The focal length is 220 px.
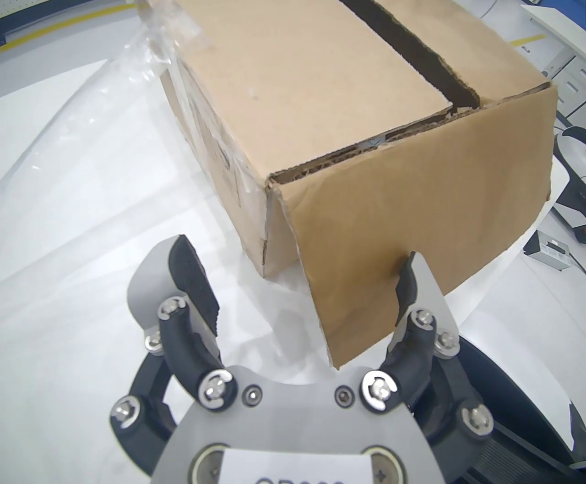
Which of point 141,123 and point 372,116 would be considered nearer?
point 372,116

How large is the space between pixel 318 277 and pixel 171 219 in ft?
0.66

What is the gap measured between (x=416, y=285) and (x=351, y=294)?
33mm

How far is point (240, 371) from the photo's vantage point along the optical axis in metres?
0.06

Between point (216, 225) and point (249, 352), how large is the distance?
134mm

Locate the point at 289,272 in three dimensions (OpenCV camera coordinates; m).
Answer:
(-0.009, 0.032, 0.231)

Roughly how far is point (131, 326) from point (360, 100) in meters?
0.25

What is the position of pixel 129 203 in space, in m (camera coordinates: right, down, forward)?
(-0.185, -0.043, 0.233)

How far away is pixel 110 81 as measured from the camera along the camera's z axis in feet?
0.94

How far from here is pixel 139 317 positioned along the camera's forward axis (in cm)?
8.2

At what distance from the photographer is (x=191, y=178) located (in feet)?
0.84

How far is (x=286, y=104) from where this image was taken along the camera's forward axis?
0.326 ft

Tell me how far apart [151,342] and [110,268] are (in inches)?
7.14

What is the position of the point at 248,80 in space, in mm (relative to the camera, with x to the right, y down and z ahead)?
(-24, -79, 103)

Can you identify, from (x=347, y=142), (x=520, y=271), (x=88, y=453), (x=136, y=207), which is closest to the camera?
(x=347, y=142)

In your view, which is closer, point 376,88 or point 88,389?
point 376,88

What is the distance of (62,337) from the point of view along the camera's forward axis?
0.18 m

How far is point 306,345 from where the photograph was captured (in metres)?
0.21

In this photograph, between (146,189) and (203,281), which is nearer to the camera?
(203,281)

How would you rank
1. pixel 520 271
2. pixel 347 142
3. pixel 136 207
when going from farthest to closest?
pixel 520 271, pixel 136 207, pixel 347 142

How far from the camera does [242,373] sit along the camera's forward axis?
6.2 centimetres

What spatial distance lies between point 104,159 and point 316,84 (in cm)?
27.6

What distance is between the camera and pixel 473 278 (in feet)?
0.85
